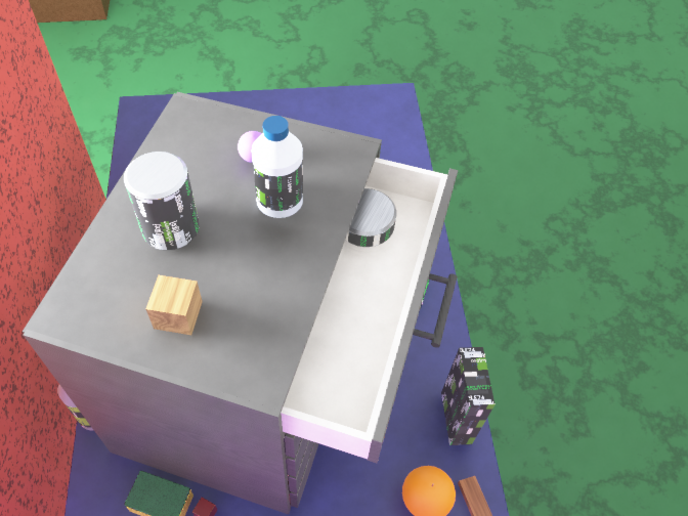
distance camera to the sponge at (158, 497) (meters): 1.055
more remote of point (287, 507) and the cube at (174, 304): point (287, 507)
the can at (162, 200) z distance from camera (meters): 0.772
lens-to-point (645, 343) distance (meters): 2.062
